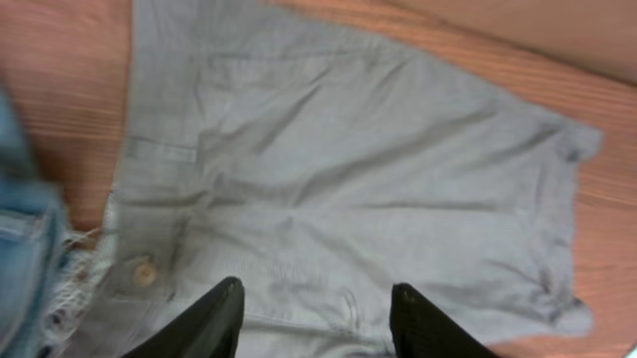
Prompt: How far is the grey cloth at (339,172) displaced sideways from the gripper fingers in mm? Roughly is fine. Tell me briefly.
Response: About 19 millimetres to the right, I think.

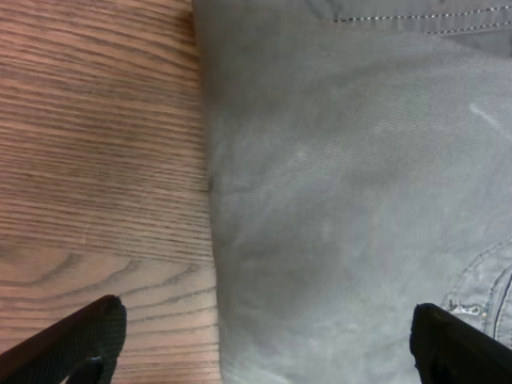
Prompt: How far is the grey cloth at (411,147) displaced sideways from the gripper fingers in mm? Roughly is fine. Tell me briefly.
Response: About 71 millimetres to the right, I think.

